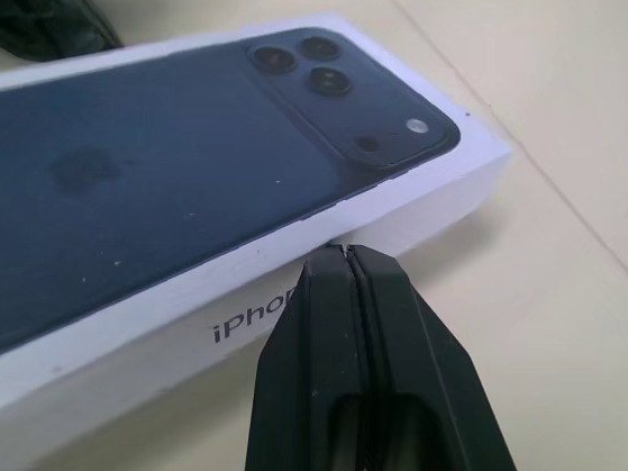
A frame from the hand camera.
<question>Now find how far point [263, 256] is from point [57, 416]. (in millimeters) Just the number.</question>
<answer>50</answer>
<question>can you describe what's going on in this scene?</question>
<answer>a white box with a dark blue phone pictured on top is lying on a pale, cream-coloured surface. a black gripper with its jaws together points at the side of the box, covering part of the printed text. there's also something dark and blurry in the top left corner.</answer>
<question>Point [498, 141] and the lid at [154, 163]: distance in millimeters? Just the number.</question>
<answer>97</answer>
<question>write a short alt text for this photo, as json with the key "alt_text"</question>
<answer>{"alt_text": "a black gripper in front of a white iphone box lying on a pale surface"}</answer>
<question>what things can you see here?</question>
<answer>a white iphone box with a dark phone pictured on it, a black gripper, a pale surface with a thin line across it, and a dark object in the top left corner.</answer>
